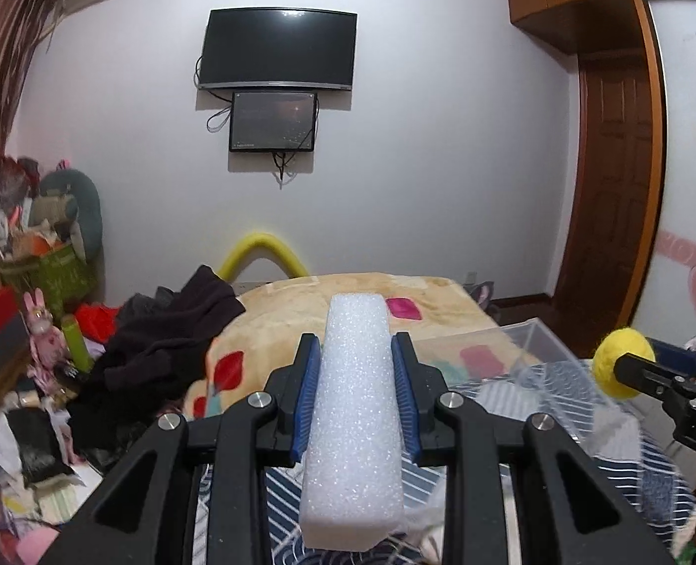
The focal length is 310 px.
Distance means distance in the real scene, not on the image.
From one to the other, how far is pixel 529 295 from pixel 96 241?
2858 millimetres

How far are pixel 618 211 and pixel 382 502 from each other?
222.6 centimetres

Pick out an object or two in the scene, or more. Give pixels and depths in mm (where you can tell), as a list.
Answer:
- yellow ball [611, 349]
- white foam block [354, 422]: 86 mm
- clear plastic bin [531, 347]
- patterned blue cover [620, 465]

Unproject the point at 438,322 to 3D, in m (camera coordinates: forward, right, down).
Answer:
(0.767, 0.235, 0.106)

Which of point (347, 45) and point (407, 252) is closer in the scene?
point (347, 45)

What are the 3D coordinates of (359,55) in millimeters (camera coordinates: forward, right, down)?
(1213, 47, -1124)

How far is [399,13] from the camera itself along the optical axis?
1137mm

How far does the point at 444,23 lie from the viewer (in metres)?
1.196

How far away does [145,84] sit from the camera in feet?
3.330

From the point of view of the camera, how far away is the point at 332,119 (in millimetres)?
1324

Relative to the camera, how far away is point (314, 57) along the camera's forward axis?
3.698 ft

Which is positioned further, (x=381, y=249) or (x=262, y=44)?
(x=381, y=249)

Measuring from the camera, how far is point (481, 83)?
4.539ft

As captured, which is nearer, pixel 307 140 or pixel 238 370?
pixel 238 370

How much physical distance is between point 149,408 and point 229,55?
1.404 meters

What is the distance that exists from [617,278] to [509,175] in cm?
101.5

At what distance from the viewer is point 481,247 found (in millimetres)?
1802

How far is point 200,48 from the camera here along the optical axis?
3.346 feet
